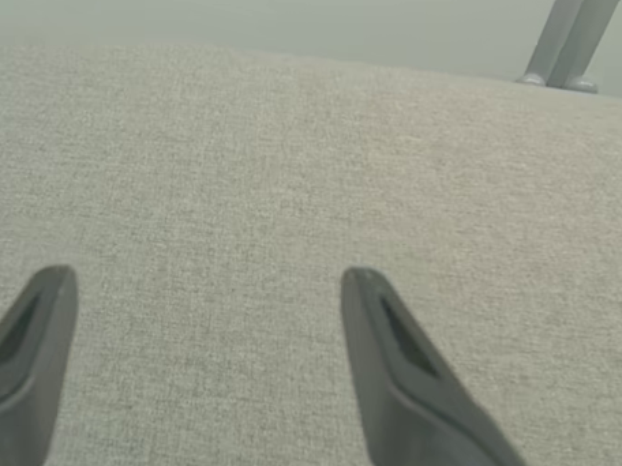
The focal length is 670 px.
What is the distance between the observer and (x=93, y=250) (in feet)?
0.775

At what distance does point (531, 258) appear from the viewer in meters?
0.279

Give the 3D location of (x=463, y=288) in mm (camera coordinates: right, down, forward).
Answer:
(55, 21, 257)

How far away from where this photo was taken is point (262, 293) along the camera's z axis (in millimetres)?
235

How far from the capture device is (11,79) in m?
0.326

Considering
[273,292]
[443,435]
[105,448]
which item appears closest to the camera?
[443,435]

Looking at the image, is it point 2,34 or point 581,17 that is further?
point 581,17

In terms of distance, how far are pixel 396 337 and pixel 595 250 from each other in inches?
8.65

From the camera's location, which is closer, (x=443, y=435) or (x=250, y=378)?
(x=443, y=435)

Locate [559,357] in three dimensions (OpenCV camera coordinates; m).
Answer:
(0.083, 0.043, 0.240)

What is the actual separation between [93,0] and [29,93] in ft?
1.305

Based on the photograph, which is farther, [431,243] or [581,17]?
[581,17]

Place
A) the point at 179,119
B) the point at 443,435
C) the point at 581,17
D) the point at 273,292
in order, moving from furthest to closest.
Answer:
the point at 581,17, the point at 179,119, the point at 273,292, the point at 443,435

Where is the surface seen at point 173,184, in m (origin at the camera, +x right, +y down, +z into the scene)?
(-0.056, -0.020, 0.275)

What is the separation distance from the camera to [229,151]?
301mm

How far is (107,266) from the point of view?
9.13 inches

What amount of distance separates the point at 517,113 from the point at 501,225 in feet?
0.356

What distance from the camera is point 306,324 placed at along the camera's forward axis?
0.228 m

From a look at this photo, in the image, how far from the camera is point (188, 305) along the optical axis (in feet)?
0.737

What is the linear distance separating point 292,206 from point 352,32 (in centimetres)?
49.8

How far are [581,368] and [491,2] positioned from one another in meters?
0.575

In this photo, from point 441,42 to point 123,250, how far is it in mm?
593

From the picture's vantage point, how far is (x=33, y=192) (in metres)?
0.257
